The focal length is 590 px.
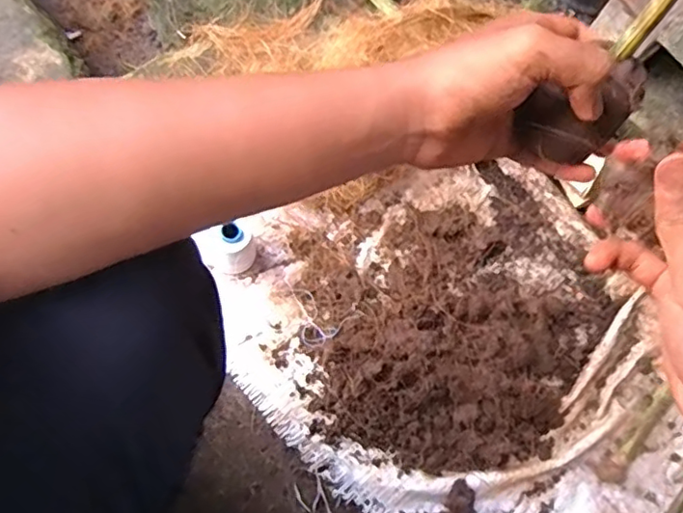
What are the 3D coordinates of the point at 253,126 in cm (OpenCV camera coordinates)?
(-4.2, -6.1, 27.8)

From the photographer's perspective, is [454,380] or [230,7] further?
[230,7]

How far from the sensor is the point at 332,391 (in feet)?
2.372

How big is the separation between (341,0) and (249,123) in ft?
2.308

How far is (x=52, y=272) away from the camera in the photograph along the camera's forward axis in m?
0.280

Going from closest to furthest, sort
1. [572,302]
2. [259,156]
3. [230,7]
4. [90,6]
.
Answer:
[259,156], [572,302], [230,7], [90,6]

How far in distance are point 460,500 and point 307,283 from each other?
0.319 m

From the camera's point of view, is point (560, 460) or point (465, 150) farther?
point (560, 460)

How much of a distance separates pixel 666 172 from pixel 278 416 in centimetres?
55.2

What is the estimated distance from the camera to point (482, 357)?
0.731 meters

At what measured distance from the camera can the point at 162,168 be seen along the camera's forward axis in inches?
10.52

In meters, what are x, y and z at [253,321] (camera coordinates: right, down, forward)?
(-0.112, 0.083, 0.745)

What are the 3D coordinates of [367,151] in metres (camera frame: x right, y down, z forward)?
(0.014, -0.056, 0.312)

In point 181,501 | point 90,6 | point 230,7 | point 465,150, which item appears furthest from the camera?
point 90,6

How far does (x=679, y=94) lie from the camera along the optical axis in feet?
2.636

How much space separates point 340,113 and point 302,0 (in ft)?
2.167

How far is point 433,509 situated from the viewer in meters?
0.696

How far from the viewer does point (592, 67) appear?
11.20 inches

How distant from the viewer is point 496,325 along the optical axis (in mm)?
737

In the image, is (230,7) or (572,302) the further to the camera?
(230,7)

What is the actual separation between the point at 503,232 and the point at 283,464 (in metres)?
0.415

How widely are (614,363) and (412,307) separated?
10.89 inches

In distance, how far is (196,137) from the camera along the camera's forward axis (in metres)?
0.269
